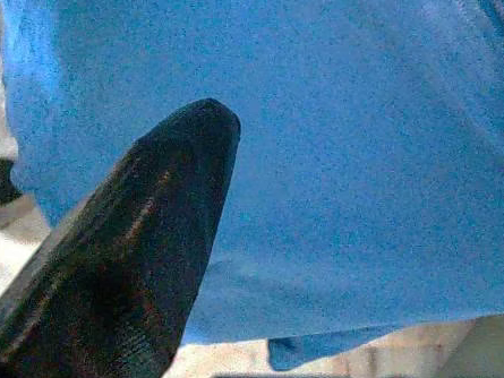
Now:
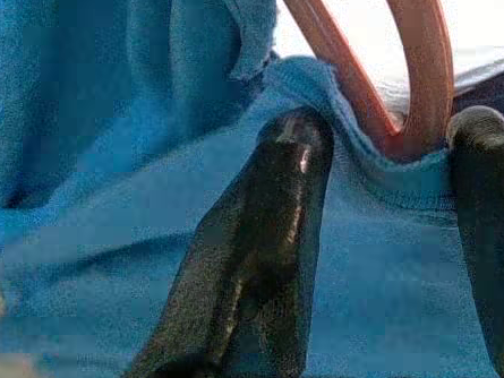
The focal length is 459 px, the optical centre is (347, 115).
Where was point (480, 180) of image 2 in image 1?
on the gripper
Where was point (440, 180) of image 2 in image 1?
moved
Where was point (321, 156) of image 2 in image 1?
on the gripper
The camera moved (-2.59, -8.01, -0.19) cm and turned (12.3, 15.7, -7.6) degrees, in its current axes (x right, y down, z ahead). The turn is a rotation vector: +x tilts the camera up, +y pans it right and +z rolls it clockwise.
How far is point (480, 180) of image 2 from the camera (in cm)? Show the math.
Same point in image 1: it moves with the camera, so can't triangulate
Estimated depth ≈ 7.5 cm
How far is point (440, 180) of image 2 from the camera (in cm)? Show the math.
Same point in image 1: it moved, so can't triangulate
Estimated depth ≈ 9.0 cm
